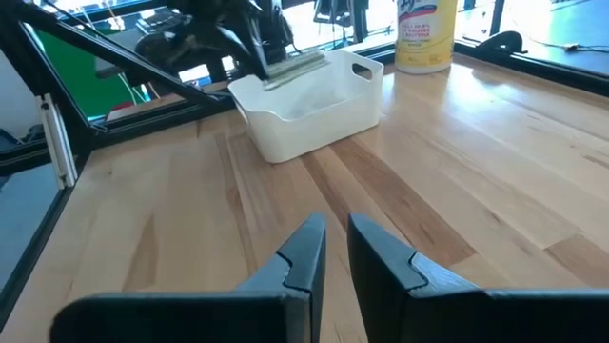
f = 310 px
Which one is farther, camera-wise: the point at (85,154) or the point at (212,281)?
Answer: point at (85,154)
In this image, which is closer: the point at (133,222) or the point at (114,273)?
Answer: point at (114,273)
Can you measure the point at (114,273) to the point at (133,222), in millimeters? No need to be exact. Number only.
Answer: 75
Depth to the point at (485,238), please. Give it in millimeters. No need to be exact. Number only.
Answer: 267
Please tell me the depth of the point at (472,203) as seen from the camera. Give it in millimeters. No need to be exact. Number only.
Answer: 301
The point at (554,264) — depth, in millimeters? No need to be exact. Number only.
Answer: 238
How far is the point at (554,264) to the point at (85,154), in millimeters? No need to be exact. Number only.
Answer: 648
